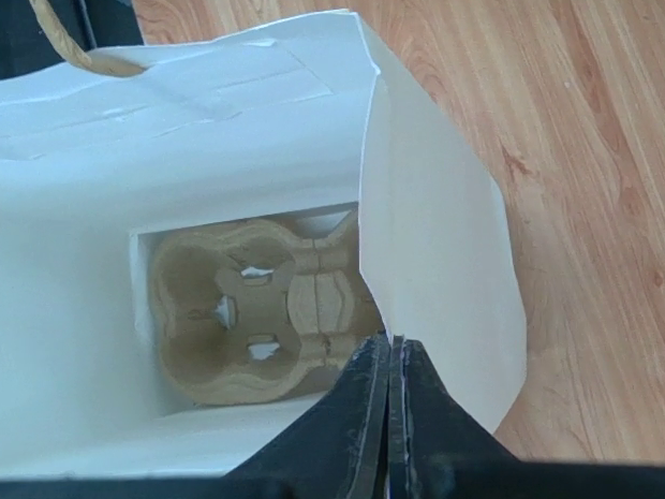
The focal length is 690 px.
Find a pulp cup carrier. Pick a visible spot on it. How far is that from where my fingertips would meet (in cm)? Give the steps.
Where the fingertips would meet: at (385, 355), depth ≈ 14.9 cm
Pulp cup carrier: at (259, 313), depth ≈ 42.0 cm
Forward = object depth - fingertip depth = 42.0 - 14.9 = 27.1 cm
Right of the fingertips ≈ -7.8 cm
Down from the fingertips ≈ 0.6 cm
Distance = √(forward² + right² + down²) = √(27.1² + (-7.8)² + 0.6²) = 28.2 cm
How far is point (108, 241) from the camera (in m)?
0.39
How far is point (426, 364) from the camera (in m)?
0.12
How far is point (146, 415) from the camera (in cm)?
40.8
